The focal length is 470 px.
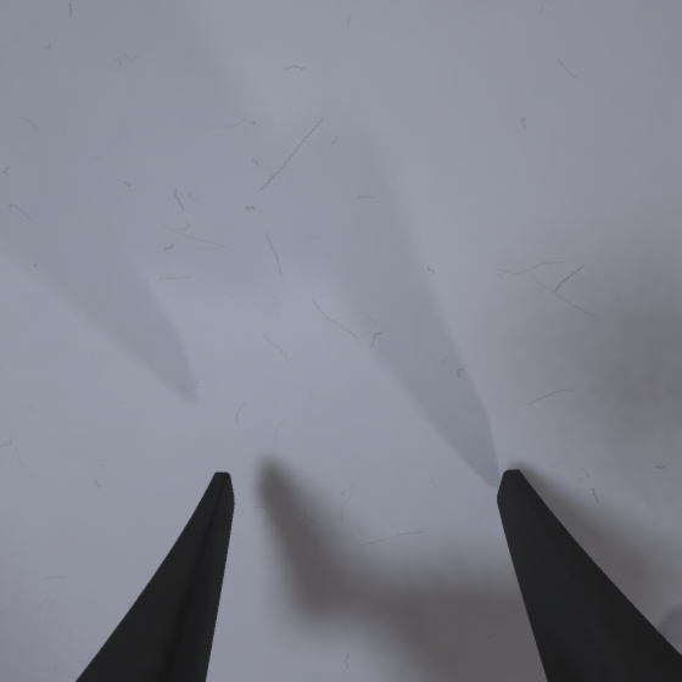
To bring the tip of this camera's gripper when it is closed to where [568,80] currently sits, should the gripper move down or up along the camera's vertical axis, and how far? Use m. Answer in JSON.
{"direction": "up", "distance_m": 0.115}

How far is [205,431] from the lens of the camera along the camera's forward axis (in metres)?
0.16

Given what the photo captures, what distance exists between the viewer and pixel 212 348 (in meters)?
0.16

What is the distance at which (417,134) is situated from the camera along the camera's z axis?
13.8cm

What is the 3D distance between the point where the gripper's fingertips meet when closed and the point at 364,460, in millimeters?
12

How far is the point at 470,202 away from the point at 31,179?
143 mm

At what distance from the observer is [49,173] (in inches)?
6.17

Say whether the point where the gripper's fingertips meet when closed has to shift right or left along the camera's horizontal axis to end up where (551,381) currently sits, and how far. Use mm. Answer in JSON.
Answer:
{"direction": "right", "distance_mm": 55}

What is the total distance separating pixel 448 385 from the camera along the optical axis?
0.478 feet

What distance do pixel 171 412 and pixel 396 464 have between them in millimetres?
77

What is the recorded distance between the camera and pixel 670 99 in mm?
128

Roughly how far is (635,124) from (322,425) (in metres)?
0.12

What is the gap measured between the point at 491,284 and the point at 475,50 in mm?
66

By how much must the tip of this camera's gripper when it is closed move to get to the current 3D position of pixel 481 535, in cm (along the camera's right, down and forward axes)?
(3.7, 1.8, 0.9)

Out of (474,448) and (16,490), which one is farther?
(16,490)

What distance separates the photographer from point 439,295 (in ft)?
0.47

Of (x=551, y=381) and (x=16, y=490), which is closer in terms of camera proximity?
(x=551, y=381)

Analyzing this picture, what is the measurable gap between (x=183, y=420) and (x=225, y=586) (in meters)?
0.06

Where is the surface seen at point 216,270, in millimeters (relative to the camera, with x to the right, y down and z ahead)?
(-40, -23, 152)

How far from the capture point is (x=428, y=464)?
0.491ft

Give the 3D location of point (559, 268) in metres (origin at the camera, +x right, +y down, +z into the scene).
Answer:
(0.063, -0.021, 0.137)

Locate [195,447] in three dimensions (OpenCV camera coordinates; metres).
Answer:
(-0.049, 0.036, 0.161)

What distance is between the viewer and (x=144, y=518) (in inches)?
6.57

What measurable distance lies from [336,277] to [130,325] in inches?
2.83
